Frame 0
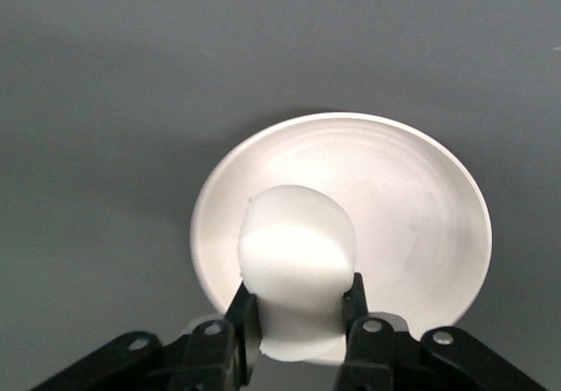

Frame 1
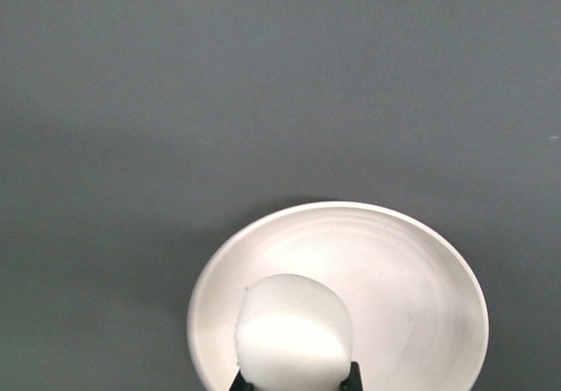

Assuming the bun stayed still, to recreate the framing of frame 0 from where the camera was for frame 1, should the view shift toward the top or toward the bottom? toward the bottom
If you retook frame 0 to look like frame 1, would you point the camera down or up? up
